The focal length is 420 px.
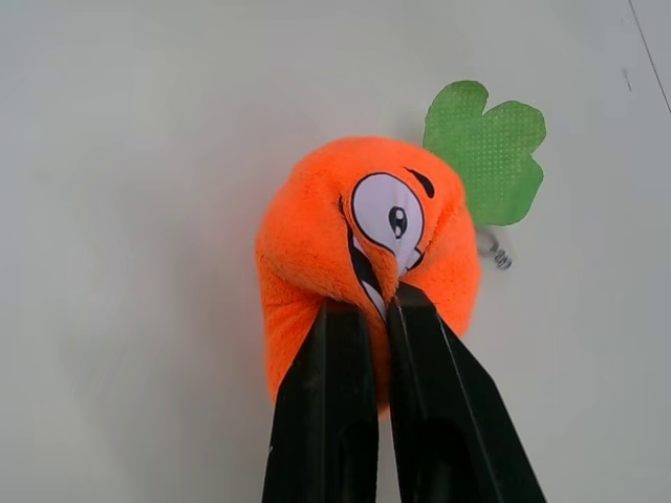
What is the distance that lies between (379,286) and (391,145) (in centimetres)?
4.1

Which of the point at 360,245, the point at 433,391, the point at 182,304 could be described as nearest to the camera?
the point at 433,391

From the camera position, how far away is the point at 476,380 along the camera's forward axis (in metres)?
0.067

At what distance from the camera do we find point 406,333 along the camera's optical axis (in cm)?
7.5

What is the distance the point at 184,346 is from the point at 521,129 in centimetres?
13.3

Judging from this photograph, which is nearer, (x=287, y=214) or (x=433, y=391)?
(x=433, y=391)

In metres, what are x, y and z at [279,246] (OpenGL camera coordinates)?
(-0.011, 0.001, -0.092)

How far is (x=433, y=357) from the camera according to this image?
7.0 centimetres

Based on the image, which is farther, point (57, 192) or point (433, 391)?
point (57, 192)

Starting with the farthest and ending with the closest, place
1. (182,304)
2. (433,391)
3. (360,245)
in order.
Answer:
(182,304), (360,245), (433,391)

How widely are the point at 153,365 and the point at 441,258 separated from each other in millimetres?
88

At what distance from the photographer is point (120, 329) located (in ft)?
0.395

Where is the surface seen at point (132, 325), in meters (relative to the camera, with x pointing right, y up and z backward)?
(-0.058, -0.022, -0.121)

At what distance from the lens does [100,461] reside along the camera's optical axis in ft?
0.375

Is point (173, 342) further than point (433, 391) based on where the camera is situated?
Yes

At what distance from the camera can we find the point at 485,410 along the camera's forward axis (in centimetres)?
6.3

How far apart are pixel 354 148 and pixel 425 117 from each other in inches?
2.74

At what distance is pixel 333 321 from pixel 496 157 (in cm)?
9.9

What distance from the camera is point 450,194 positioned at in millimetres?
107

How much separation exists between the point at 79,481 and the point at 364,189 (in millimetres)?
111

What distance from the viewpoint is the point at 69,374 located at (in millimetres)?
115

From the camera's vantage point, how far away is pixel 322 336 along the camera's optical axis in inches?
3.02

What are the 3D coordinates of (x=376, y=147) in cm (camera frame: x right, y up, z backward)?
(1.2, 2.7, -10.6)
